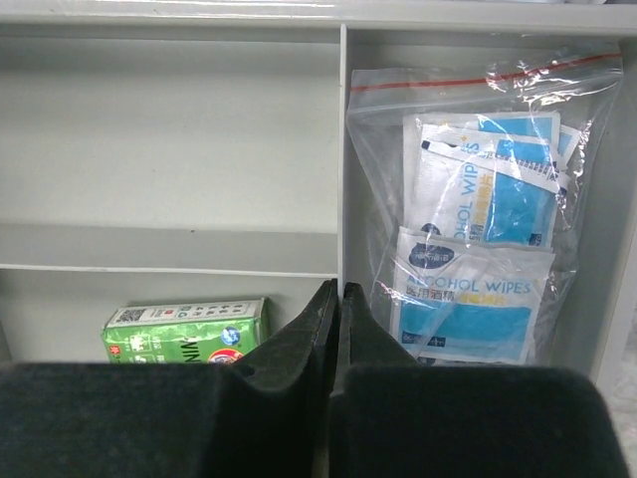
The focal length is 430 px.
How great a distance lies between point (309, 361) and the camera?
80mm

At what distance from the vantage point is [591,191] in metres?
0.130

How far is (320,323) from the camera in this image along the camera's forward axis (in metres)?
0.102

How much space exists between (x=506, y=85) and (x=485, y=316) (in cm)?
7.4

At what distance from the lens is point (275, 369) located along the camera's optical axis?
0.248 ft

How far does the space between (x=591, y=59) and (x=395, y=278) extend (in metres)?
0.088

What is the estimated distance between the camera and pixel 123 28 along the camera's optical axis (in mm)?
138

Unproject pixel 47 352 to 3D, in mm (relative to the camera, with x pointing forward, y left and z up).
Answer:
(190, 112, -47)

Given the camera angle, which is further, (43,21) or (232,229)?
(232,229)

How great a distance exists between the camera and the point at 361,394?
0.032m

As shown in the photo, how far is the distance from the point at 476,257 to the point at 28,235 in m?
0.157

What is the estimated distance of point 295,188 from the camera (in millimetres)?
153

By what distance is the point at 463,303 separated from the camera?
14.0 cm

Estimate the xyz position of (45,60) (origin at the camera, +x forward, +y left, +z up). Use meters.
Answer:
(0.151, 0.090, 0.060)

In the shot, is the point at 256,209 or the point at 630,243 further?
the point at 256,209

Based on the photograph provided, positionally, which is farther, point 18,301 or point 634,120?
point 18,301

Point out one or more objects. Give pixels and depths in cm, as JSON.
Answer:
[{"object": "green box", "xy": [181, 329], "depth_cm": 15.6}]

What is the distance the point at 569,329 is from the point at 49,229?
19.1 centimetres
